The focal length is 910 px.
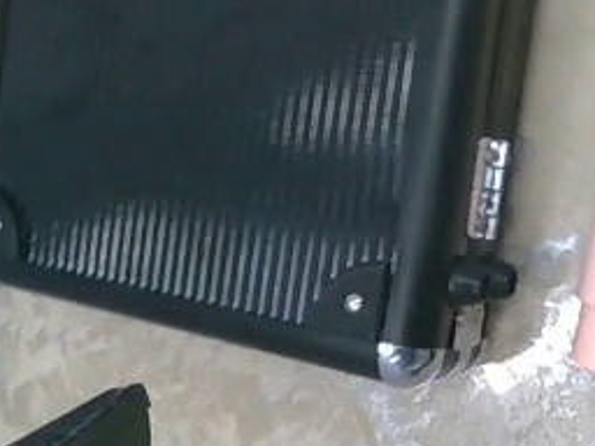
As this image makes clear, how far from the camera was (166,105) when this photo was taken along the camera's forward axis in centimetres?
32.0

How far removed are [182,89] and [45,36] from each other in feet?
0.223

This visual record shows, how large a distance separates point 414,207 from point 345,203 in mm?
24

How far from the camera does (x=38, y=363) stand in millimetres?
438

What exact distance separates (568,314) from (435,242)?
67mm

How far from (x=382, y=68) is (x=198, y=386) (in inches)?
6.86

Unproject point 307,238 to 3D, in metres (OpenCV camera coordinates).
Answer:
(0.004, 0.005, 0.287)

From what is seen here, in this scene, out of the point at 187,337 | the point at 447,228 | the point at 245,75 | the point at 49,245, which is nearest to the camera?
the point at 447,228

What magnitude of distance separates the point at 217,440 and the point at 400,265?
0.150m

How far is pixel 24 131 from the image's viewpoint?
0.357m

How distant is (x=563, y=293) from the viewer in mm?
302

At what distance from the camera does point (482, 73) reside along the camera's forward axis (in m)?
0.269

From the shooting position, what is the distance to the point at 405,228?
0.882ft

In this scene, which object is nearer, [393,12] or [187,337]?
[393,12]

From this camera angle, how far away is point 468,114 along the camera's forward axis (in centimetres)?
26.7

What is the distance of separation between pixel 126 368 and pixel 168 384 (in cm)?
2.4

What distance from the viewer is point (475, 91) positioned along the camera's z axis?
26.8 cm

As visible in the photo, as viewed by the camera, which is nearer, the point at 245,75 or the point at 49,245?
the point at 245,75

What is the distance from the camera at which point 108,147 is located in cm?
33.4

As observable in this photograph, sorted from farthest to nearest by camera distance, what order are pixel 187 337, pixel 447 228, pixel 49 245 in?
1. pixel 187 337
2. pixel 49 245
3. pixel 447 228

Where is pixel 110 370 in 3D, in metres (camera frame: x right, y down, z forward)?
(-0.081, 0.066, 0.414)

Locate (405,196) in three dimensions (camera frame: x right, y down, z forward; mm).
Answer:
(33, -8, 269)
